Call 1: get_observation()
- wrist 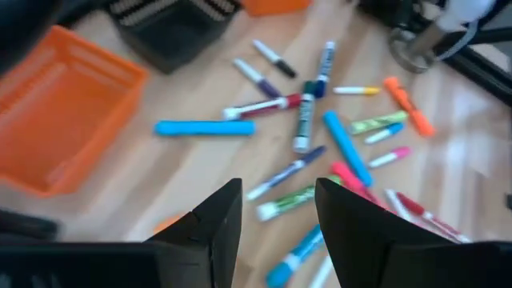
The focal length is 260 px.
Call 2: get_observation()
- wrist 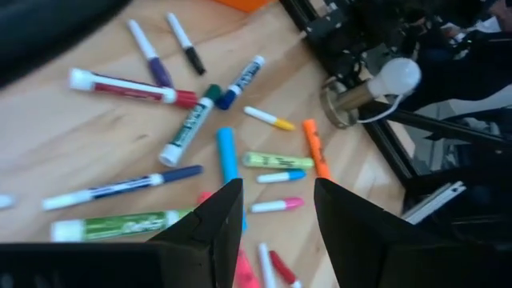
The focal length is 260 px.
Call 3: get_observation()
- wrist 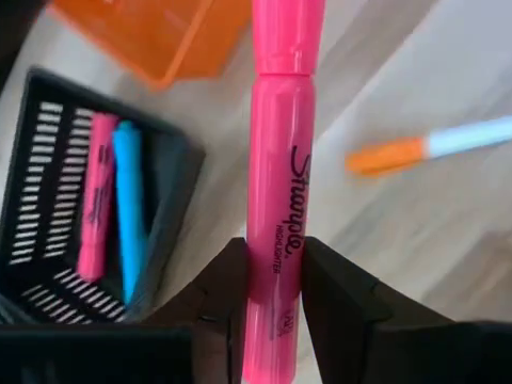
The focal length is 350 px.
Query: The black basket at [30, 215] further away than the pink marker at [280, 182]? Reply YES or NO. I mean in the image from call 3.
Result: YES
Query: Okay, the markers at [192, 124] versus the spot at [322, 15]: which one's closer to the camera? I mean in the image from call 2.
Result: the markers at [192, 124]
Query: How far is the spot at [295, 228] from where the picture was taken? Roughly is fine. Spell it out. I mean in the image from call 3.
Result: ninety millimetres
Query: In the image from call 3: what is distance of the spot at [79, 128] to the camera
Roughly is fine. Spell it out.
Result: two hundred twenty-eight millimetres
